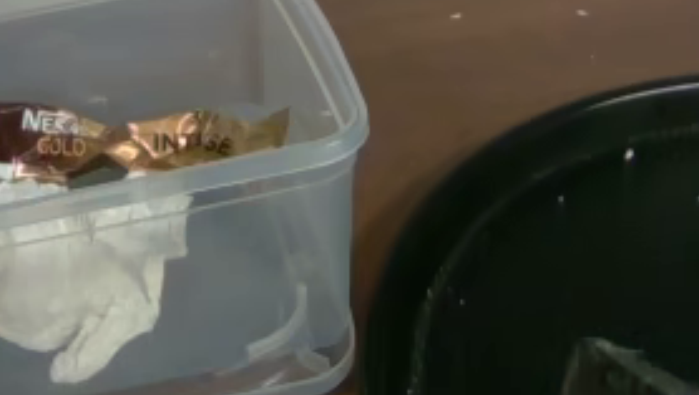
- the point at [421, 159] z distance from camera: 16 in
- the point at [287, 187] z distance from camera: 10 in
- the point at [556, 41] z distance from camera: 20 in
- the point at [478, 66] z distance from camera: 19 in
